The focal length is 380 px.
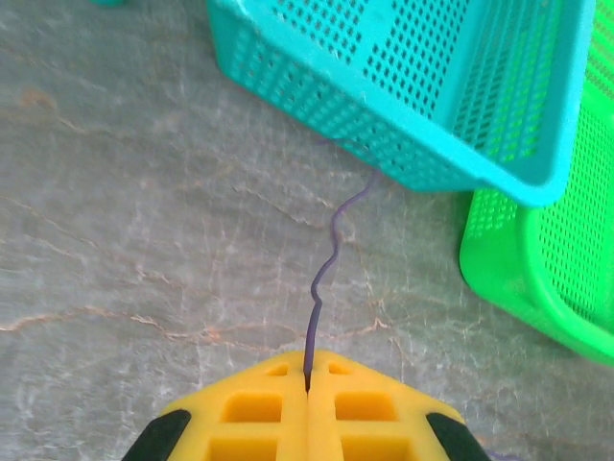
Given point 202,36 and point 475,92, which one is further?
point 475,92

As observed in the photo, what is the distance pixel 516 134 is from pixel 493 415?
227 mm

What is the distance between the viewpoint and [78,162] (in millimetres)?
230

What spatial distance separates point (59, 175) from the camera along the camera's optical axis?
225 millimetres

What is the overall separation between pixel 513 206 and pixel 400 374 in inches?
5.88

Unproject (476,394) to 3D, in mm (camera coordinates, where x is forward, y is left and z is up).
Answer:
(309, -144, -134)

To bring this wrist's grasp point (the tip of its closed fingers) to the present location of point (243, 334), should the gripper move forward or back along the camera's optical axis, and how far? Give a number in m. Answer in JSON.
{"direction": "forward", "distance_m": 0.154}

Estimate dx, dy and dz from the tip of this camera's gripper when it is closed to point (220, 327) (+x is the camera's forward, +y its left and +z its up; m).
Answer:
(0.149, 0.054, -0.027)

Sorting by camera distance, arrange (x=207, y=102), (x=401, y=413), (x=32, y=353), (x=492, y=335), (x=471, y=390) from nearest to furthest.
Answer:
(x=401, y=413), (x=32, y=353), (x=207, y=102), (x=471, y=390), (x=492, y=335)

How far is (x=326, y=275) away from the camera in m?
0.28

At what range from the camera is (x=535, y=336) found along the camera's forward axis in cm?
34.8

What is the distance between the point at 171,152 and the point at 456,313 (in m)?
0.26

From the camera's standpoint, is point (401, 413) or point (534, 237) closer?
point (401, 413)

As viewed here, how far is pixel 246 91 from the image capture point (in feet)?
0.93

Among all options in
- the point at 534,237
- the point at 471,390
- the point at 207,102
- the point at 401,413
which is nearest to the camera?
the point at 401,413

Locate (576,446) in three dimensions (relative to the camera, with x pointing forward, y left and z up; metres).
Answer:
(0.339, -0.248, -0.194)

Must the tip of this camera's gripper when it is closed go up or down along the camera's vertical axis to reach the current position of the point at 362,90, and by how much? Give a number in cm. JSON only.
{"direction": "up", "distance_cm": 10.5}

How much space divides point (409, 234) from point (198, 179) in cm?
17.5

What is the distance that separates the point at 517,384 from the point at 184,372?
28.3cm

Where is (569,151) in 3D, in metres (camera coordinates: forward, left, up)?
(0.239, -0.171, 0.051)

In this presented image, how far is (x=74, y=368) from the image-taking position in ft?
0.68

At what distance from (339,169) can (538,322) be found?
20.0 centimetres

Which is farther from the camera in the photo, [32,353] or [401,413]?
[32,353]

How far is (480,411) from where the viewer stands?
1.007ft

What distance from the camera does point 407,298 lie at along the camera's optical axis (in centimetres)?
30.2

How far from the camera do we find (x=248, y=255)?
0.26 metres

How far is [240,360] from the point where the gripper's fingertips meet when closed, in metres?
0.16
